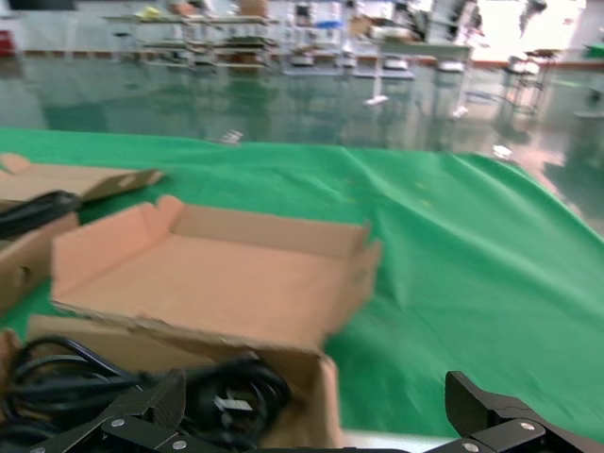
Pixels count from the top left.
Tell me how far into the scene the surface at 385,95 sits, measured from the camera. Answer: 406.3 cm.
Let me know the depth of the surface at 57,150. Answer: 70.6 cm.
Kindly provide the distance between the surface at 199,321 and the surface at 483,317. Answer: 25.4 cm.
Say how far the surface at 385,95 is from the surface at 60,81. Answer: 402.8 cm.
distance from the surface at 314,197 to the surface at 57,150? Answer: 53.0 cm.
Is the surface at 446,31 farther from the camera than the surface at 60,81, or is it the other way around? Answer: The surface at 60,81.
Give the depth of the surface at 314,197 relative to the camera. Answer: 53.9 cm.
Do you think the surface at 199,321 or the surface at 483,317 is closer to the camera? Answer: The surface at 199,321.
